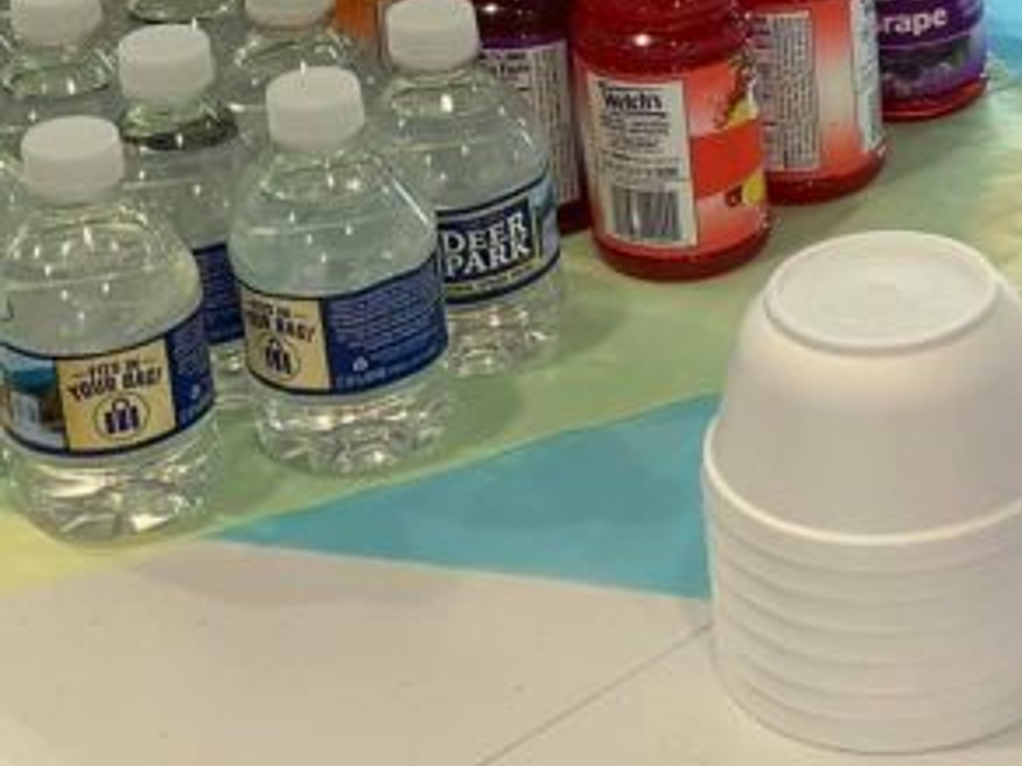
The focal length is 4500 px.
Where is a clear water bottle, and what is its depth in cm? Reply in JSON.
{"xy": [337, 288], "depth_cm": 134.8}
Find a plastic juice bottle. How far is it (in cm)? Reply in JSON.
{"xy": [666, 71], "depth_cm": 143.6}
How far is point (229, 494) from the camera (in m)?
1.384
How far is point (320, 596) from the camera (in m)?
1.342
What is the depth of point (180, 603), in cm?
133.7
